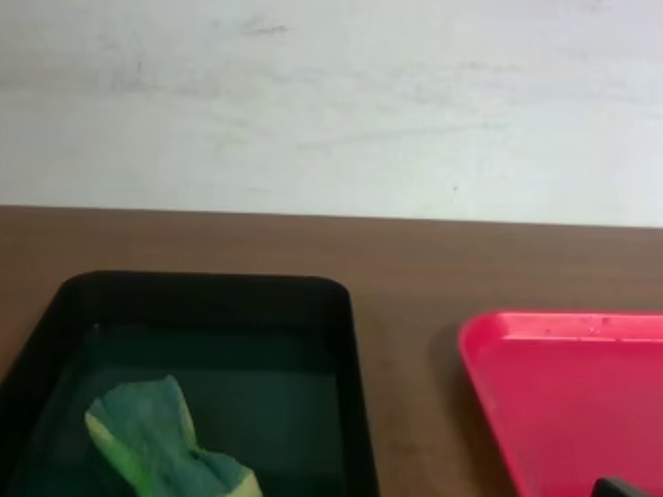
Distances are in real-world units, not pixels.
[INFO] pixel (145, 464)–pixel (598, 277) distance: 410 millimeters
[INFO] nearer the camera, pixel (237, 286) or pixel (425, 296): pixel (237, 286)
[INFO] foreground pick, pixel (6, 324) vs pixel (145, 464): pixel (145, 464)
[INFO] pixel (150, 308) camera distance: 425 millimeters
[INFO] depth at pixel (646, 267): 568 millimeters
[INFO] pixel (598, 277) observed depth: 548 millimeters
